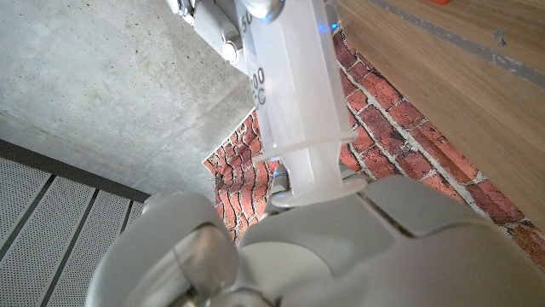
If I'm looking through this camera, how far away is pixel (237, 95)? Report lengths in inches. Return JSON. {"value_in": 37.0}
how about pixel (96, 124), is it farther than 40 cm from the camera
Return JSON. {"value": true}
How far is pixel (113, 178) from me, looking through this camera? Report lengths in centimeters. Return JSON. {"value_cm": 122.4}
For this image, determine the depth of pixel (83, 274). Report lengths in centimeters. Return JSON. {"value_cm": 95.8}
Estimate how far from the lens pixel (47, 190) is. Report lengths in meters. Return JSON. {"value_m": 0.998}
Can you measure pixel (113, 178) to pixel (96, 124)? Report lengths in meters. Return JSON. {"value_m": 0.423}
